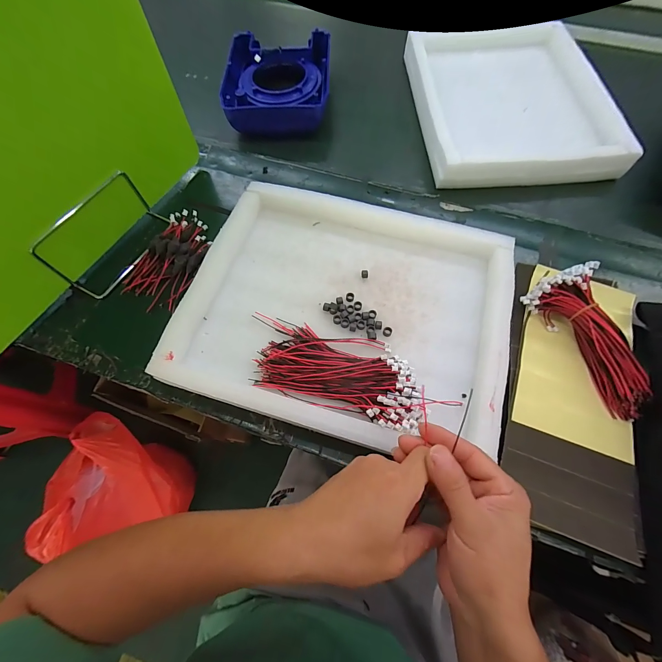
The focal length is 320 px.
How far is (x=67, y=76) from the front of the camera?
1.125 feet

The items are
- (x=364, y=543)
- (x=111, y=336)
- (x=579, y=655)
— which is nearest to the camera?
(x=364, y=543)

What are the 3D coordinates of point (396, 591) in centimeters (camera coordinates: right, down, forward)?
(7.9, 31.8, 38.4)

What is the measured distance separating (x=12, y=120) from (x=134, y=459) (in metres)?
0.764

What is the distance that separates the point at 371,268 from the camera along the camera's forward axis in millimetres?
406

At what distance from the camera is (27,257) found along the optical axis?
1.056ft

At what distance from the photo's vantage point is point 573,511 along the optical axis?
30.1cm

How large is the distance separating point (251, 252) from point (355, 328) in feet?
0.553

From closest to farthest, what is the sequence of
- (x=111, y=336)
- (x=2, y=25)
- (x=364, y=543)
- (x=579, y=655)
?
(x=364, y=543)
(x=2, y=25)
(x=111, y=336)
(x=579, y=655)

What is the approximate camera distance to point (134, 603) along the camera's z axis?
208mm

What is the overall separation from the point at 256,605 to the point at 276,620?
41mm

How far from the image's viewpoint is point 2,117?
0.278 m

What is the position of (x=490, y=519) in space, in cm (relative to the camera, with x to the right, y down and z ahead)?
(10.5, 12.4, 20.8)

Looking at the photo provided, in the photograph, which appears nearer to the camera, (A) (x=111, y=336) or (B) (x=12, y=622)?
(B) (x=12, y=622)

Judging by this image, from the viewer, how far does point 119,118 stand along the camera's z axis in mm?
419

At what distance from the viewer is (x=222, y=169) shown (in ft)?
1.640

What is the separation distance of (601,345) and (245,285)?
1.342 ft

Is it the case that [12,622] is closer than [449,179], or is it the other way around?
[12,622]

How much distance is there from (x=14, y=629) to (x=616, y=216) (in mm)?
783

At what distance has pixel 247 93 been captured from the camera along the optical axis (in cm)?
52.0

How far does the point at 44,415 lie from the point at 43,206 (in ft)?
2.855

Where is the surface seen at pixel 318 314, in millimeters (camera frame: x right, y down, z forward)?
(-14, -19, 378)
